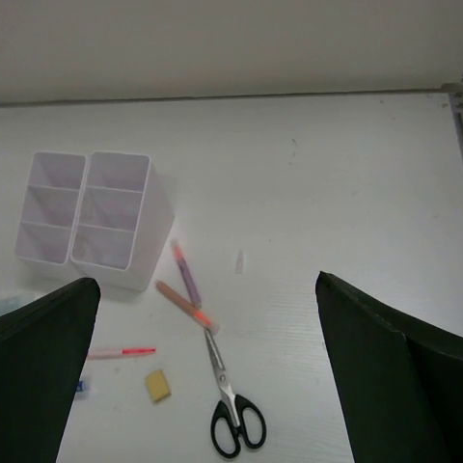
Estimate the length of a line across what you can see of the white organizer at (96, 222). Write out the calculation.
True span ≈ 21.7 cm
Edge pixels: (23, 206), (169, 226)
Span in pixels = sqrt((169 - 23)^2 + (226 - 206)^2) = 147 px
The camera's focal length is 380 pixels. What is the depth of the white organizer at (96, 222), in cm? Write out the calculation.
Distance from the camera = focal length * true span / span in pixels = 380 * 21.7 / 147 = 56.1 cm
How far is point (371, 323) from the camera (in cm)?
9.4
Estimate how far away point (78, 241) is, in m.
0.533
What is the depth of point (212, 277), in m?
0.549
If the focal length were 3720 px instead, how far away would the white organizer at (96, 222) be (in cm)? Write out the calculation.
Distance from the camera = focal length * true span / span in pixels = 3720 * 21.7 / 147 = 549.1 cm
